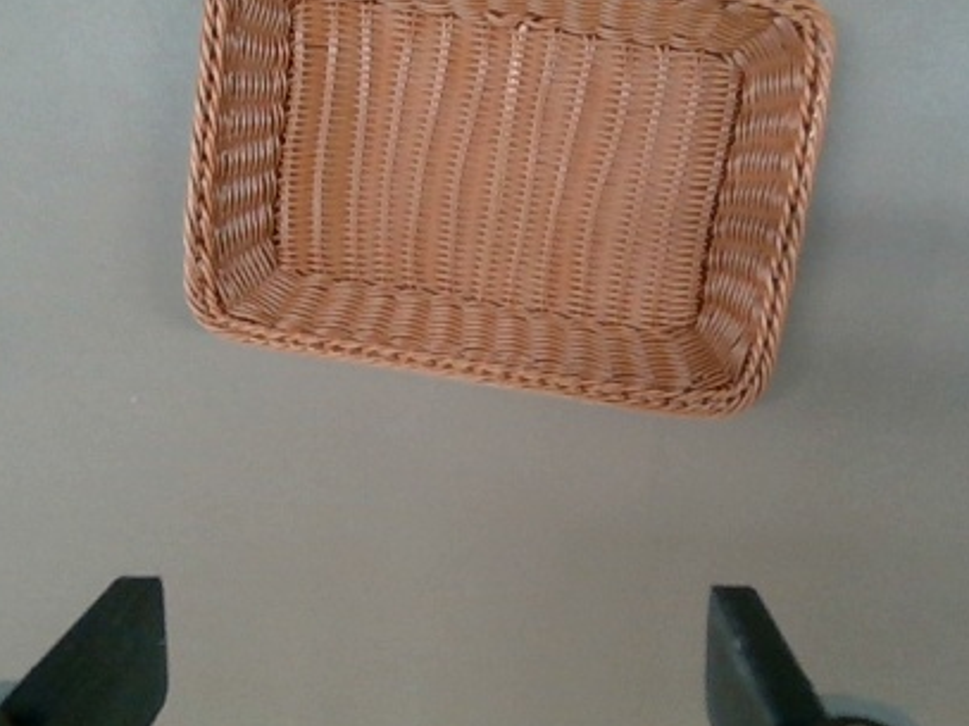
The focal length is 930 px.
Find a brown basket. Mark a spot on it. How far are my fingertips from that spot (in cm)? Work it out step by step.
Where the fingertips would meet: at (437, 635), depth ≈ 16.4 cm
Brown basket: at (513, 163), depth ≈ 57.2 cm
Ahead = object depth - fingertip depth = 57.2 - 16.4 = 40.8 cm
Right of the fingertips ≈ 2.1 cm
Down from the fingertips ≈ -13.8 cm
Distance = √(ahead² + right² + down²) = √(40.8² + 2.1² + (-13.8)²) = 43.1 cm
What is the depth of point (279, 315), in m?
0.554
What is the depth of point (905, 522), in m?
0.603
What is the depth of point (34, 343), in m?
0.606
